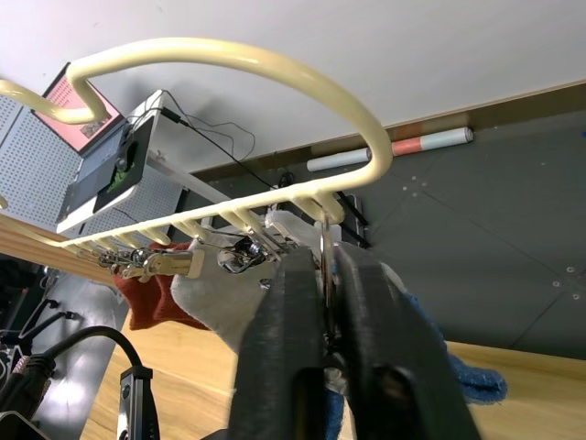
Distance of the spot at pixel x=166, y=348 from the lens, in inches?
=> Roughly 21.6 inches from the viewpoint.
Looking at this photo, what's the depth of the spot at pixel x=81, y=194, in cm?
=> Around 125.2 centimeters.
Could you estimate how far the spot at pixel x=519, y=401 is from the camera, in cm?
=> Roughly 26.6 centimeters from the viewpoint.
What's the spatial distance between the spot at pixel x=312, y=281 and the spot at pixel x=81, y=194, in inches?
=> Somewhere around 55.1 inches.
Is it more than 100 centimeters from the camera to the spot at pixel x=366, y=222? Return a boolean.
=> true
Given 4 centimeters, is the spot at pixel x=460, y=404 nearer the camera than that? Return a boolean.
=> false
